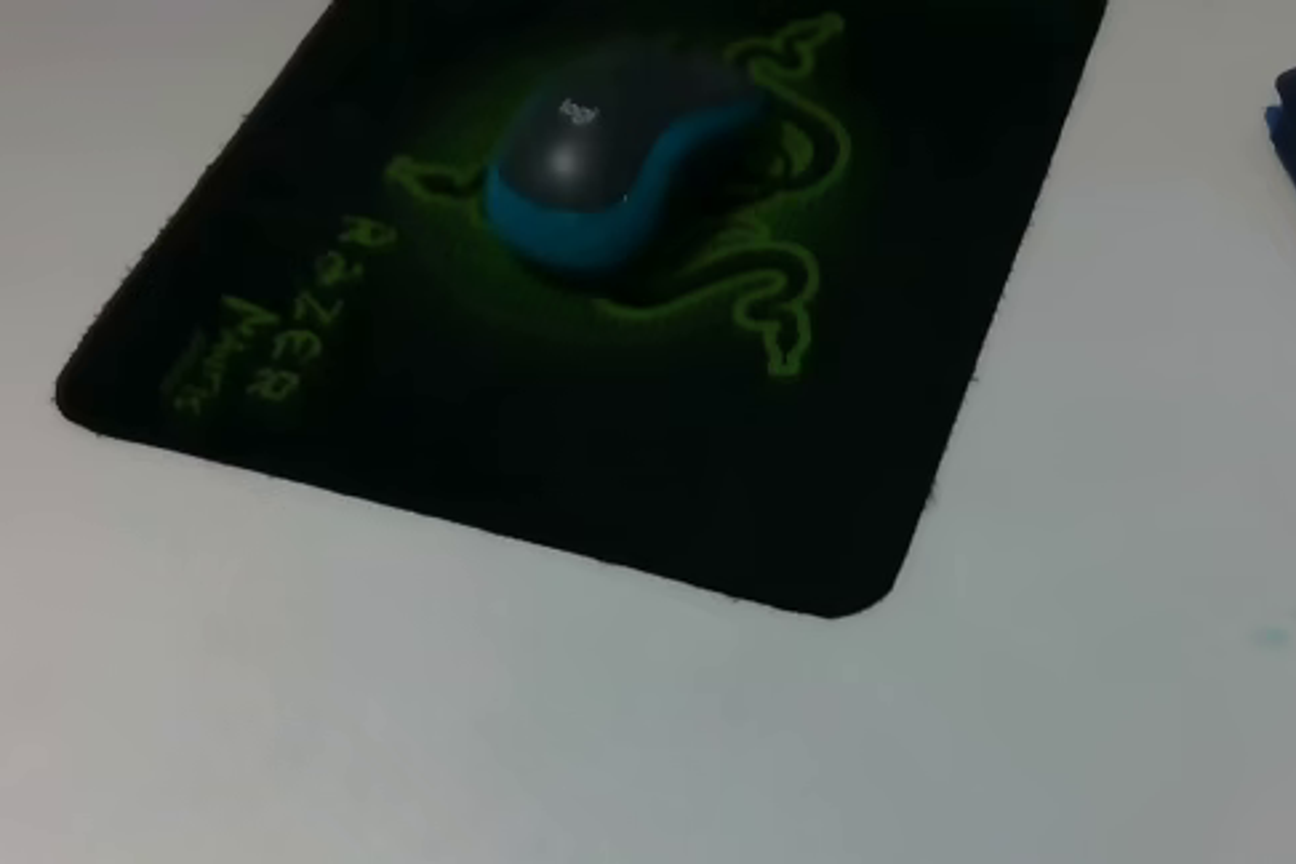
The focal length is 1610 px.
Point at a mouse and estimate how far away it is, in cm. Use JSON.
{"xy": [601, 148], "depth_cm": 45.0}
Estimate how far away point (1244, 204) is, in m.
0.478
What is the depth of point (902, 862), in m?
0.374
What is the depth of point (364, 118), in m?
0.511
